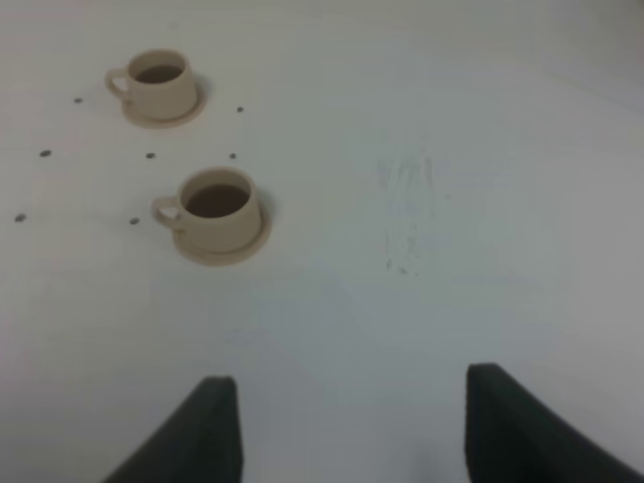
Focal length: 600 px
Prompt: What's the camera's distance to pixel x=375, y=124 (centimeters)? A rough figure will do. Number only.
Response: 50

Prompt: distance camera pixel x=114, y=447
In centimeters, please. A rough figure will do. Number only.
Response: 34

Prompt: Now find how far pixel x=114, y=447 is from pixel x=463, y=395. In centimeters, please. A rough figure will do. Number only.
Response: 20

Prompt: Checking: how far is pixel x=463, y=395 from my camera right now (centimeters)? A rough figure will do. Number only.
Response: 35

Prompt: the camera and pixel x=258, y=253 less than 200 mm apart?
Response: no

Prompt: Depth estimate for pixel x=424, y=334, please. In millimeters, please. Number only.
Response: 377

